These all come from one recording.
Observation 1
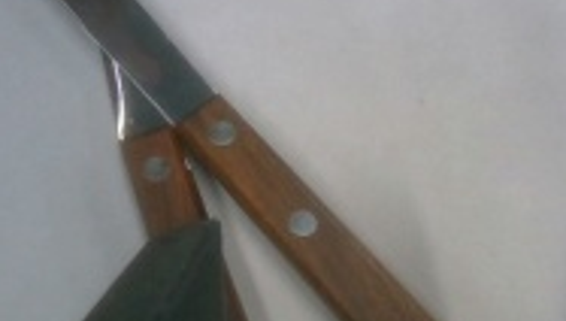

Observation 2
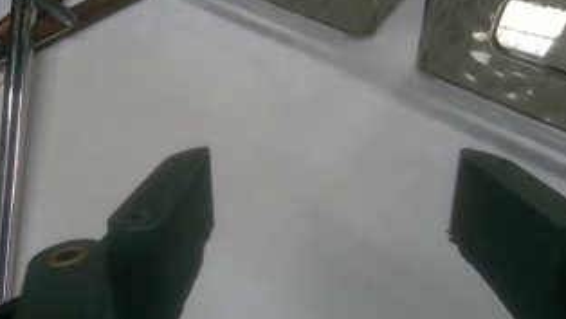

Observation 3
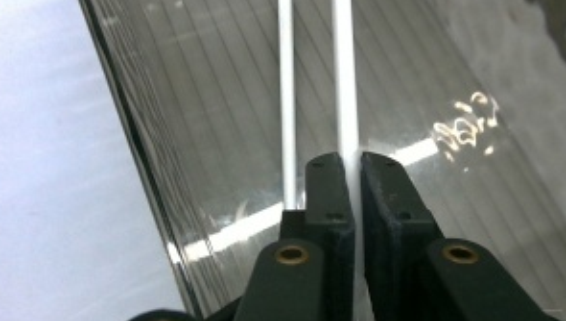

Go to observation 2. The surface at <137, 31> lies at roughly 25.5 cm from the camera.
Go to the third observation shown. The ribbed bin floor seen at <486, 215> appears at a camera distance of 17.7 cm.
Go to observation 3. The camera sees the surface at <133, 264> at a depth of 17.5 cm.
